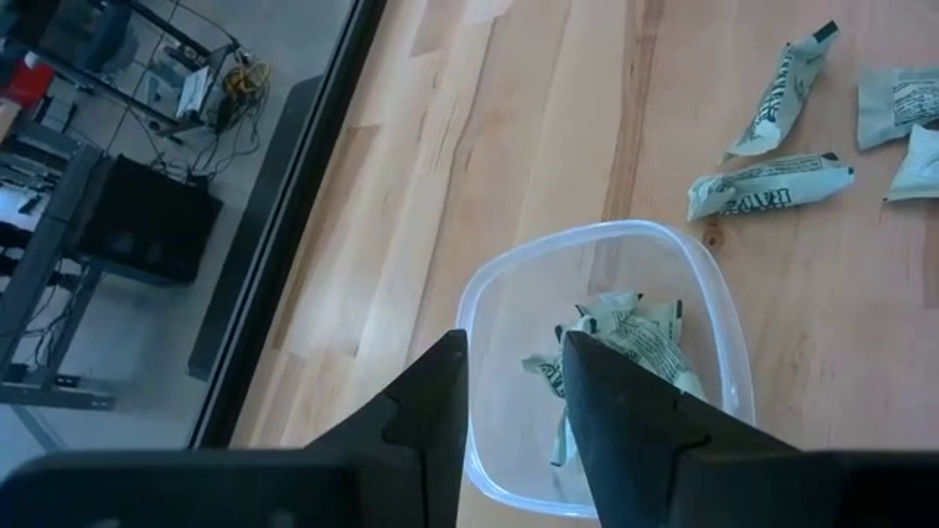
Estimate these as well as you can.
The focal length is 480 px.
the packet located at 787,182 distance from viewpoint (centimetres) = 17
